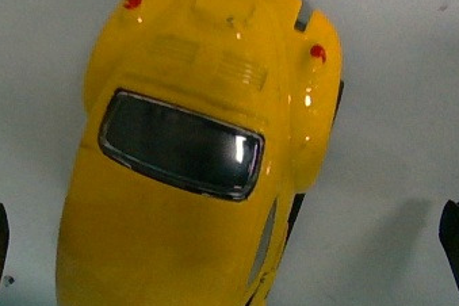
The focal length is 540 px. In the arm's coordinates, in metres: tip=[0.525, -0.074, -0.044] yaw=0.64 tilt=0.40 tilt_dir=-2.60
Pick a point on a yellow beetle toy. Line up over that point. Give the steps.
Yellow beetle toy: at (195, 179)
Spot straight below the gripper: (214, 205)
Gap right in the image ≈ 0.002 m
Gap up in the image ≈ 0.017 m
Image right, in the arm's axes = (cos(yaw), sin(yaw)) = (cos(0.64), sin(0.64)) = (0.802, 0.597)
Image up, in the arm's axes = (-sin(yaw), cos(yaw)) = (-0.597, 0.802)
Move = gap right · image right + gap up · image up = 0.002 · (0.802, 0.597) + 0.017 · (-0.597, 0.802) = (-0.009, 0.015) m
Goal = tip + move = (0.525, -0.074) + (-0.009, 0.015) = (0.516, -0.059) m
Length of the move = √((-0.009)² + 0.015²) = 0.017 m
Lined up to begin with (within 0.02 m)? 0.017 < 0.02, so yes
